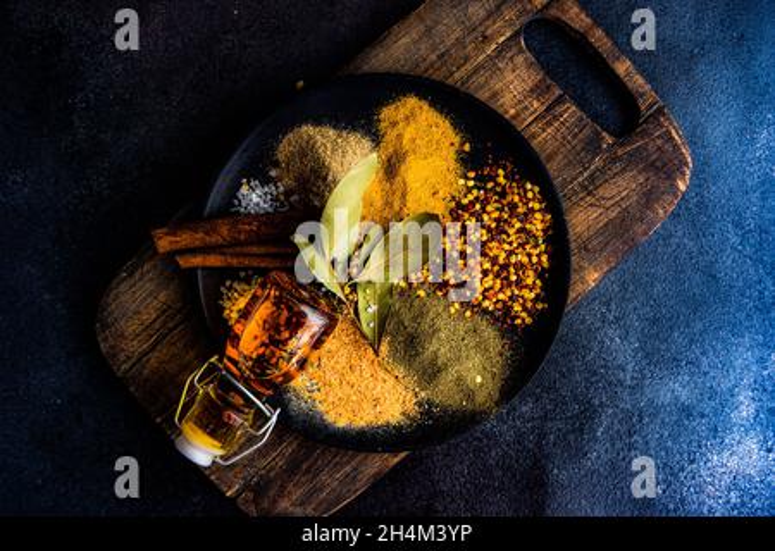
Give me the range from the camera to the cinnamon stick at [226, 231]. A rough figure will do.
26 inches
Range to the spot at pixel [260, 207]? A rough figure will do.
26 inches
Guess how far the glass jar with yellow liquid at [252, 371] is from the lens. A rough figure will do.
24 inches
Could you check if the black round dish is closer to the camera than 60 inches? Yes or no?
yes
How far back from the lens is the spot at pixel [350, 422]? A rough figure will do.
26 inches
